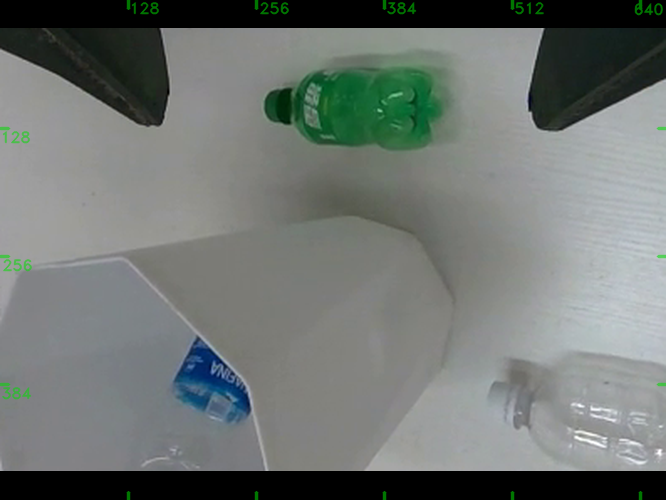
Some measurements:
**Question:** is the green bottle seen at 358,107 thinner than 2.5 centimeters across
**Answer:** No.

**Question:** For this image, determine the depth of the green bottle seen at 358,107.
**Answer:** 49.3 centimeters.

